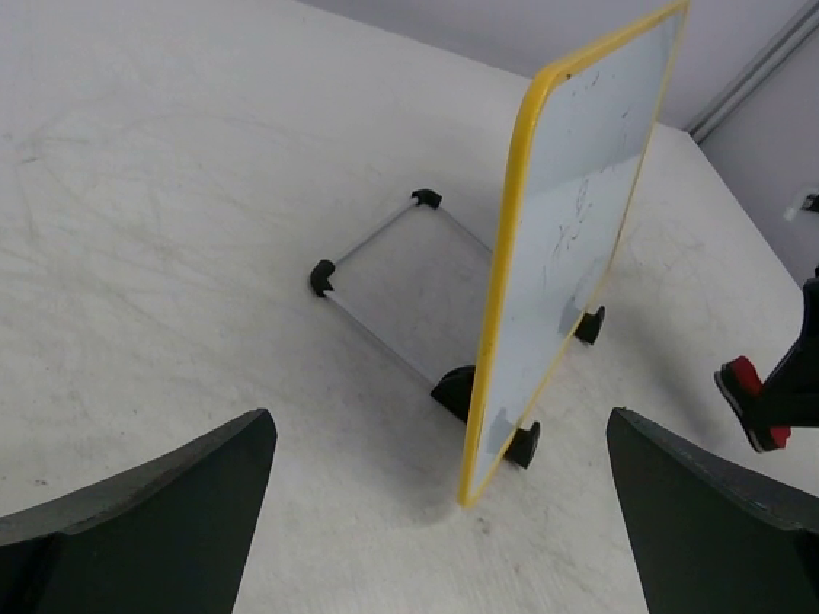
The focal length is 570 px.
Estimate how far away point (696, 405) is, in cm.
48.9
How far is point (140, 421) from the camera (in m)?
0.26
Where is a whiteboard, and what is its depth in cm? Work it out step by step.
Position in the image: (589, 108)
Endpoints: (466, 504), (612, 35)
Size in pixels = √((612 − 466)² + (504 − 35)²) = 491 px
Real size ≈ 21.0 cm
Depth = focal length × real size / size in pixels = 570 × 21.0 / 491 = 24.4 cm
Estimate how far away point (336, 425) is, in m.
0.30
